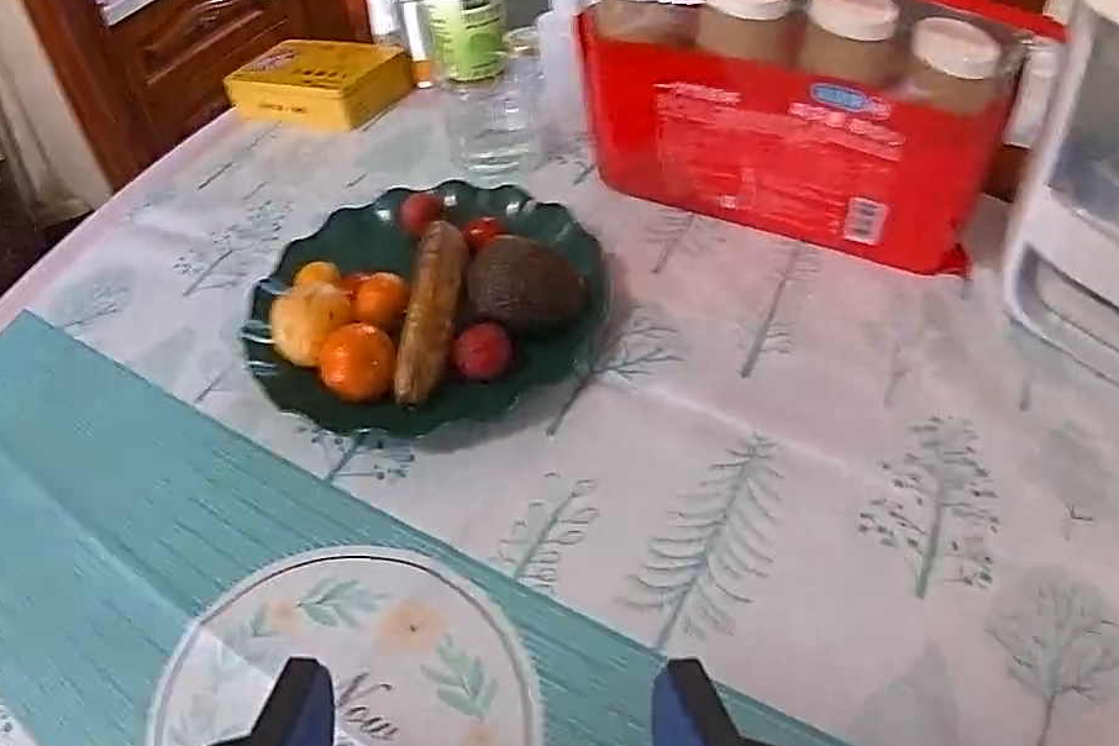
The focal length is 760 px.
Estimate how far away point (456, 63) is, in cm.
63.8
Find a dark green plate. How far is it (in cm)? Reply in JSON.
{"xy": [362, 238], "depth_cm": 53.9}
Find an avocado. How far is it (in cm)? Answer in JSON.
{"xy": [526, 288], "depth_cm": 43.2}
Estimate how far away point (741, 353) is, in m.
0.448
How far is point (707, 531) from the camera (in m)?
0.384
